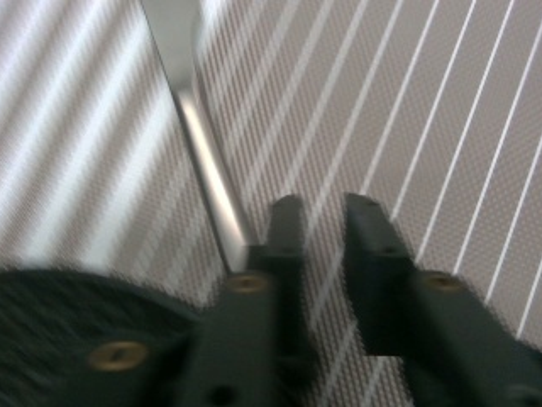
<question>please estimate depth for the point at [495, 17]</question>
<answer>0.131 meters</answer>
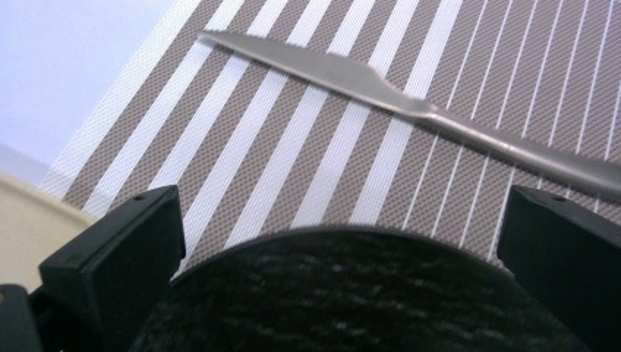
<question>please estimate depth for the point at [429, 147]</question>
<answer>0.153 meters</answer>
